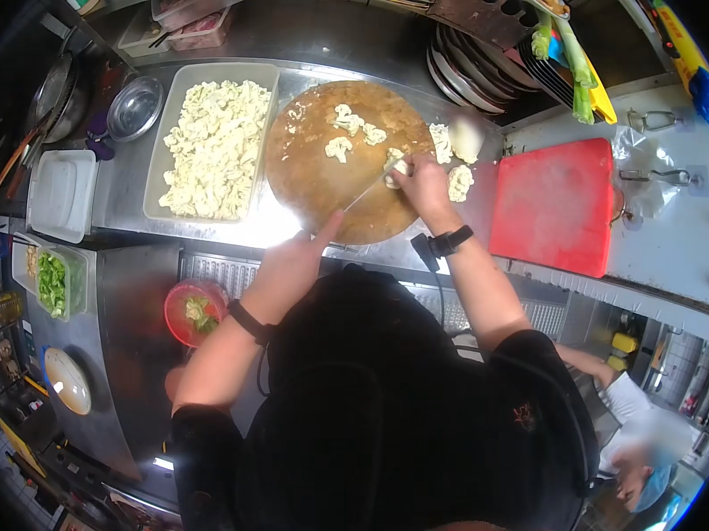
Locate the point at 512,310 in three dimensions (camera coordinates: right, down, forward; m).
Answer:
(0.245, 0.069, 0.369)

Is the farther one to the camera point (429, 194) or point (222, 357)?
point (429, 194)

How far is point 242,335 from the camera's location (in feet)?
1.13

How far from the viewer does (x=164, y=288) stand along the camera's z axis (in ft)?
3.27

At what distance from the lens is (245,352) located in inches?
13.57

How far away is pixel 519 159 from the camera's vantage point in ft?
2.04

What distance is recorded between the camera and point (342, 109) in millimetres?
485

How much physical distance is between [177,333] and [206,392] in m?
0.94

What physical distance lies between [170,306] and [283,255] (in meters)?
0.92

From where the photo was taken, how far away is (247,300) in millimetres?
367

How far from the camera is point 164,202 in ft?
1.55

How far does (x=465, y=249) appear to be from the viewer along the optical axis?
40.5cm

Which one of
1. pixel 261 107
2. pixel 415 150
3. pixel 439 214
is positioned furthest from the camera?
pixel 415 150

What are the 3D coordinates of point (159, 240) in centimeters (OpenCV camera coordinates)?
(-72.9, -9.5, 82.9)

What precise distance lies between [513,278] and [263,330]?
6.219 feet

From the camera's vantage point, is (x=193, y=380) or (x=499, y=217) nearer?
(x=193, y=380)

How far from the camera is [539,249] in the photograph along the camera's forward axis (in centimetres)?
53.1

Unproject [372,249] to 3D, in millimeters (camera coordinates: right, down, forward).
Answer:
(44, -38, 665)

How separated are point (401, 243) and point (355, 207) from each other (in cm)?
18.6

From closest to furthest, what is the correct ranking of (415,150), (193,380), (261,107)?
(193,380) → (261,107) → (415,150)

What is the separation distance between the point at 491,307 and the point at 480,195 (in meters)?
0.44

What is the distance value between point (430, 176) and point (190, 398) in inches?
19.70

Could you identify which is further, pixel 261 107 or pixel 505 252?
pixel 505 252
